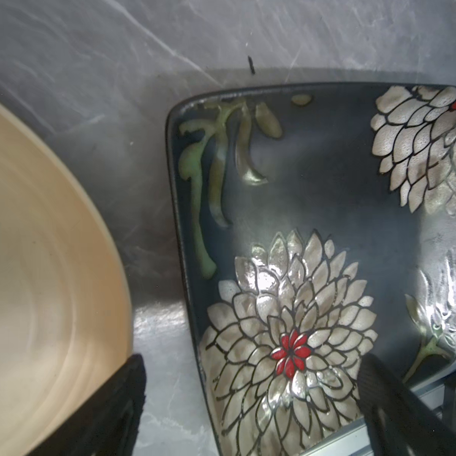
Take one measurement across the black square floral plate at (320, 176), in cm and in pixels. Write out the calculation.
Actual size ≈ 20.4 cm
Edges: (315, 84), (342, 425)
Size in the image = √((342 − 315)² + (425 − 84)²) = 342 px
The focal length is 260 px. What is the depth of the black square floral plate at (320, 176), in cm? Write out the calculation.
Distance from the camera = focal length × actual size ÷ size in the image = 260 × 20.4 ÷ 342 = 15.5 cm
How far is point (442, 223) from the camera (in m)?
0.187
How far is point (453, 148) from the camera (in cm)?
17.2
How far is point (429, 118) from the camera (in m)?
0.164
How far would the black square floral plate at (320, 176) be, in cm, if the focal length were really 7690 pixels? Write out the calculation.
Distance from the camera = focal length × actual size ÷ size in the image = 7690 × 20.4 ÷ 342 = 458.7 cm
